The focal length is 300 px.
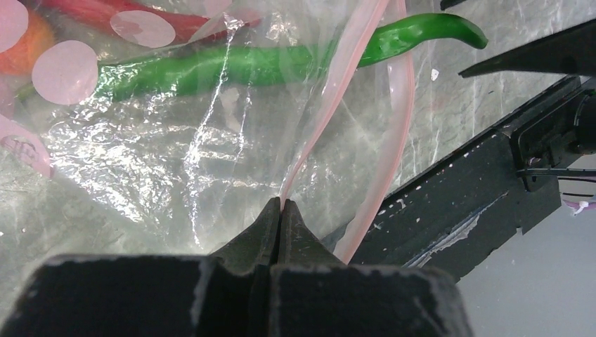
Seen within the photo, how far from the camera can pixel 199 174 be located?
208mm

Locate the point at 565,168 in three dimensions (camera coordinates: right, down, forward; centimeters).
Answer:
(29.3, -0.3, 32.7)

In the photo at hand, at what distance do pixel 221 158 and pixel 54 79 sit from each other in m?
0.10

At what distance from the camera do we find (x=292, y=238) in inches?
3.70

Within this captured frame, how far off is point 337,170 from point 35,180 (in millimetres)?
196

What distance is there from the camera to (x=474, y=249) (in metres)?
0.30

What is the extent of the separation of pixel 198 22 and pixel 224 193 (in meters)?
0.11

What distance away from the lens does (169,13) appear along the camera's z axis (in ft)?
0.62

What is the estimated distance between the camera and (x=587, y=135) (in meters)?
0.30

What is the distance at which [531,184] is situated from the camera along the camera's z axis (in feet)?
1.03

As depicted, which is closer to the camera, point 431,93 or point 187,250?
point 187,250

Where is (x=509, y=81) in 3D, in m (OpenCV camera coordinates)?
(0.206, -0.087, 0.292)

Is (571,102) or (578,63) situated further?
(571,102)

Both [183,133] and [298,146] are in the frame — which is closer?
[183,133]

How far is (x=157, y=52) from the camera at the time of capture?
0.19 meters

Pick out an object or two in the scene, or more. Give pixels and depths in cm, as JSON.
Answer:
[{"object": "long green pod", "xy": [232, 67], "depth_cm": 19.9}, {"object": "black rail", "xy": [478, 175], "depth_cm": 29.4}]

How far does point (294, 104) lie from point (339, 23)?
0.07 meters

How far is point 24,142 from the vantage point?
171 mm
